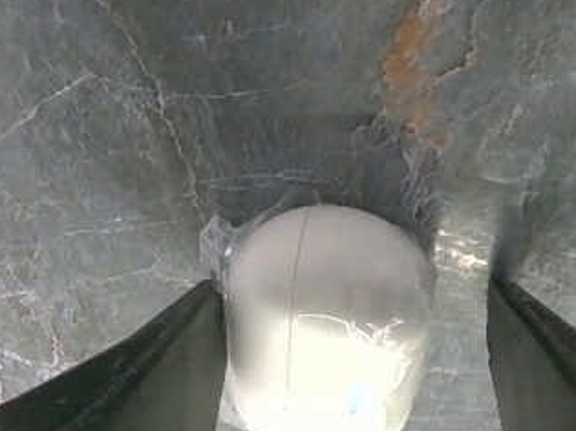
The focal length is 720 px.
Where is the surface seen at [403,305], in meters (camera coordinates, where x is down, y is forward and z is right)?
(0.016, 0.126, 0.021)

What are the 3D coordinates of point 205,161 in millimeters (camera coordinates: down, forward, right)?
(-10, 138, -15)

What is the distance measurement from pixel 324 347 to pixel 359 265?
16 millimetres

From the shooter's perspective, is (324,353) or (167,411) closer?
(167,411)

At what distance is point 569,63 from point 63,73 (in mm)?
87

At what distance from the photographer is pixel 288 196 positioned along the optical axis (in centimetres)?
14.0

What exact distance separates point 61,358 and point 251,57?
108 millimetres

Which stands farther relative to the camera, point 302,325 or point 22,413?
point 302,325

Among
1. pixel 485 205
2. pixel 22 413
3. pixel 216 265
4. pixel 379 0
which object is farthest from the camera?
pixel 216 265

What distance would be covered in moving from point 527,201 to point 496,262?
0.055ft

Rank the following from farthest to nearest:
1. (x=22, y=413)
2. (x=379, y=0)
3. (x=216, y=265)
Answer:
1. (x=216, y=265)
2. (x=379, y=0)
3. (x=22, y=413)

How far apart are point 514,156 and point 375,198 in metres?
0.03

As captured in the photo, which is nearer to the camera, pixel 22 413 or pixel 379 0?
pixel 22 413

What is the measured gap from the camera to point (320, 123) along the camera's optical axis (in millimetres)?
127

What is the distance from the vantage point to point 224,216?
0.481 feet

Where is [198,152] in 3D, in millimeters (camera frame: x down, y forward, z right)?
(-12, 137, -17)

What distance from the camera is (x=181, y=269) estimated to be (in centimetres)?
16.0

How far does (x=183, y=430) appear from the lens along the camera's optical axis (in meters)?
0.11

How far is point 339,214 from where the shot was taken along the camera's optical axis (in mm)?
134

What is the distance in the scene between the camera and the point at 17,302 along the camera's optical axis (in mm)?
179

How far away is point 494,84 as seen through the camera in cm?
11.5

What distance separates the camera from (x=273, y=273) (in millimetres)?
128

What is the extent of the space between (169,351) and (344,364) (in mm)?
36
